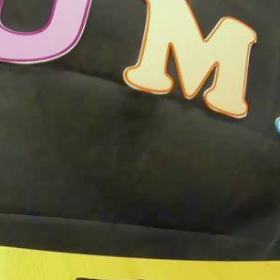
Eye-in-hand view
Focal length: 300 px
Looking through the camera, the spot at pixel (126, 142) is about 60 cm away.
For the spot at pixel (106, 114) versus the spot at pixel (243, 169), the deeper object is the spot at pixel (243, 169).
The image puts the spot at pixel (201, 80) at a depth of 63 cm.
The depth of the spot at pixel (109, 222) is 63 cm.
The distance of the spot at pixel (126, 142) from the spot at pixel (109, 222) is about 21 cm.
